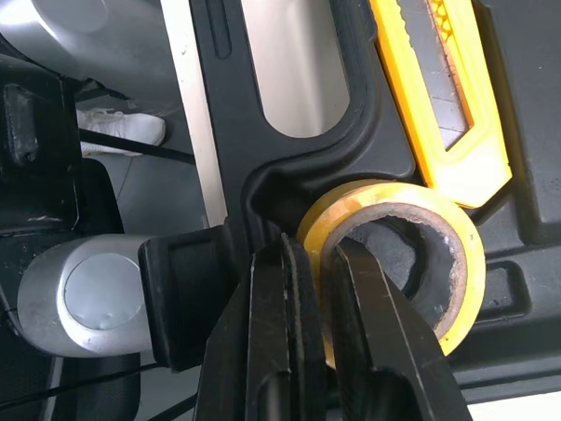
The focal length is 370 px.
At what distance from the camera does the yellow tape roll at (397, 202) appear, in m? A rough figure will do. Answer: Estimated at 0.09 m.
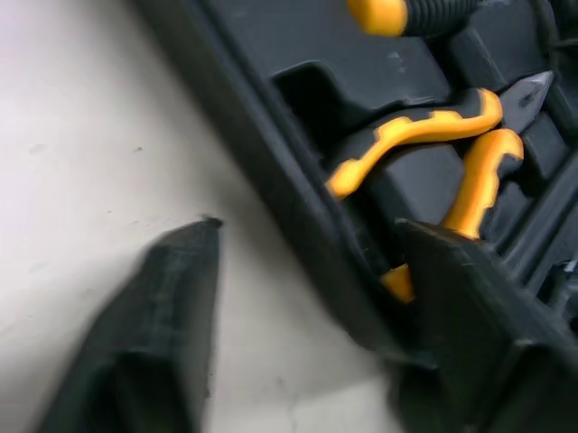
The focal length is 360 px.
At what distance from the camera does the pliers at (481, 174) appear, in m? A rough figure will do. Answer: Estimated at 0.13 m.
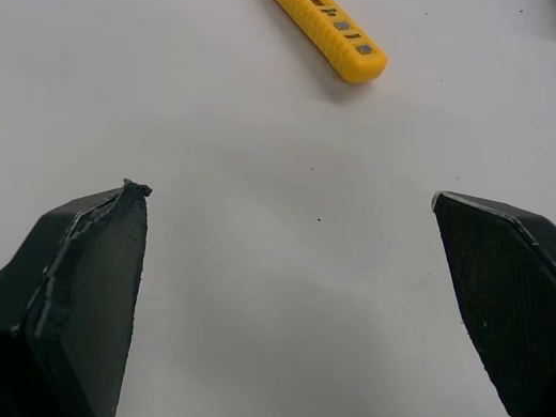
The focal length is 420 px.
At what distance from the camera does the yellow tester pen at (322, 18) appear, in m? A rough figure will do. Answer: Estimated at 0.18 m.
